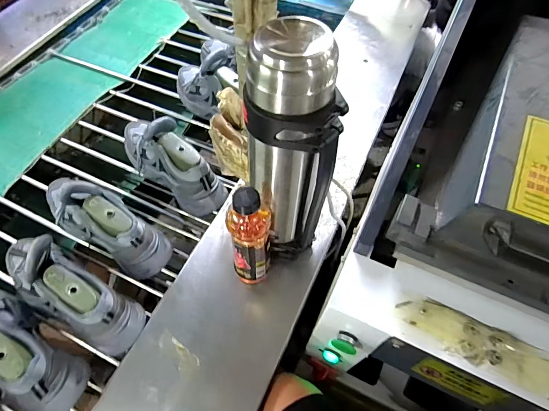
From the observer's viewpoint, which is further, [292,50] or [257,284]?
[257,284]

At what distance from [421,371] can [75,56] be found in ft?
4.148

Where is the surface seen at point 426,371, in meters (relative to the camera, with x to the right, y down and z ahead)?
(0.214, 0.237, 0.488)

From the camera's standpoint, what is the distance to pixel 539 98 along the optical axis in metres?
0.516

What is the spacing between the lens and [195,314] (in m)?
0.600

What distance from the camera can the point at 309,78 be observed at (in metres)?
0.391

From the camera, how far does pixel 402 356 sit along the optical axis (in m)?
0.509

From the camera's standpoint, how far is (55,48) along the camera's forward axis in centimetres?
110.5

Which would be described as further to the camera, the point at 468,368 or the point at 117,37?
the point at 117,37

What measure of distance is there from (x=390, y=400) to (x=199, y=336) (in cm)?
50.0

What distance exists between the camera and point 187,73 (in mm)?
924

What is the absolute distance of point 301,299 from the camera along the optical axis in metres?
0.632

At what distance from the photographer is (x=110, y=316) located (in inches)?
20.58

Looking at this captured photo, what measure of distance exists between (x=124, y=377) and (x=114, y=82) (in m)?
0.843

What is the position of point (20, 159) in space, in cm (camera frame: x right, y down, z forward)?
(-63.8, -11.4, 82.9)

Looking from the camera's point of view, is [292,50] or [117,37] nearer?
[292,50]

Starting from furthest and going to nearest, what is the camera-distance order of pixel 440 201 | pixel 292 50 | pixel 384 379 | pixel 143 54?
pixel 143 54 > pixel 384 379 > pixel 440 201 > pixel 292 50

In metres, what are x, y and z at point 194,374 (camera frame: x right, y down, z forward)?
(-0.134, 0.284, 0.547)

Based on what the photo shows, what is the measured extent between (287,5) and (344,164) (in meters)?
0.771

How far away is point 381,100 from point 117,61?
796 millimetres

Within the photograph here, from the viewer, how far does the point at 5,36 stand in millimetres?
1067

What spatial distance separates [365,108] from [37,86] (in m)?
0.936

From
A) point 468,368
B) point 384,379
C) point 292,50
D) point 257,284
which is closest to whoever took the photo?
point 292,50
